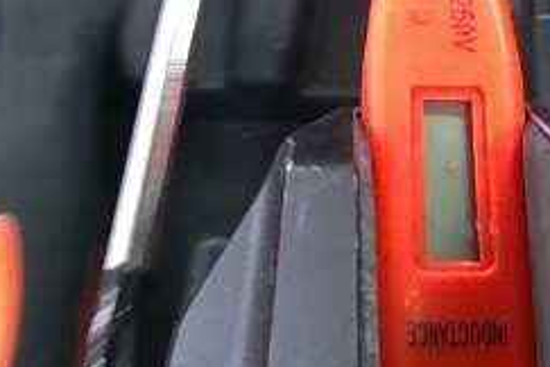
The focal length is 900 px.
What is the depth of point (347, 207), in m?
0.074
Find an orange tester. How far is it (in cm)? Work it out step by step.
Pixel: (442, 109)
Edges: (363, 119), (526, 114)
Span in pixels = sqrt((526 - 363)^2 + (119 - 114)^2) = 163 px
True span: about 1.7 cm
Distance = focal length * true span / span in pixels = 900 * 1.7 / 163 = 9.4 cm
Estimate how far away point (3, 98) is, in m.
0.116
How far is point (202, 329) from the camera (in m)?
0.065
